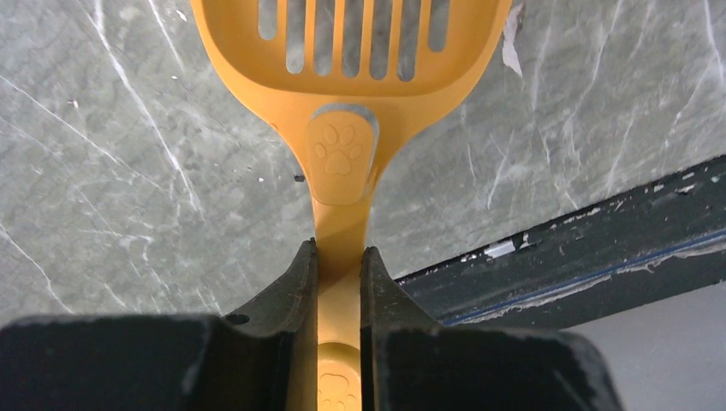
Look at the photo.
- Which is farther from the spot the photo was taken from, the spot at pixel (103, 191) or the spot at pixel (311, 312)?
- That's the spot at pixel (103, 191).
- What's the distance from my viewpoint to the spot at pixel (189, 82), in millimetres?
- Somewhere near 181 mm.
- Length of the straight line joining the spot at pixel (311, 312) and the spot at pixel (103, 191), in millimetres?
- Somewhere around 190 mm.
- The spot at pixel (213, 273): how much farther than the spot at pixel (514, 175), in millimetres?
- Close to 47 mm.
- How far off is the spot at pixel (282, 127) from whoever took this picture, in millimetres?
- That's 122 mm.
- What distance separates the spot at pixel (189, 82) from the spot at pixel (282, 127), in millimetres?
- Estimated: 91 mm.
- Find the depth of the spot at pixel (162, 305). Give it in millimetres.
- Close to 285 mm.
